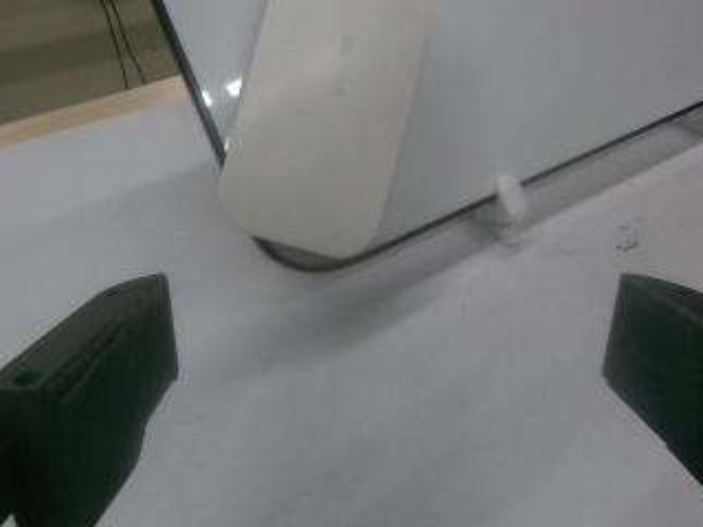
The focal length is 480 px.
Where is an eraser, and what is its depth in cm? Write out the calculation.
Location: (332, 121)
Endpoints: (242, 93), (403, 135)
Apparent size = sqrt((403 - 242)^2 + (135 - 93)^2) = 166 px
Actual size ≈ 6.0 cm
Distance from the camera = focal length * actual size / apparent size = 480 * 6.0 / 166 = 17.3 cm
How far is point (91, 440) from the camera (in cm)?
6.5
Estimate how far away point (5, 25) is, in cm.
112.9
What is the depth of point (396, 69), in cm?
17.4
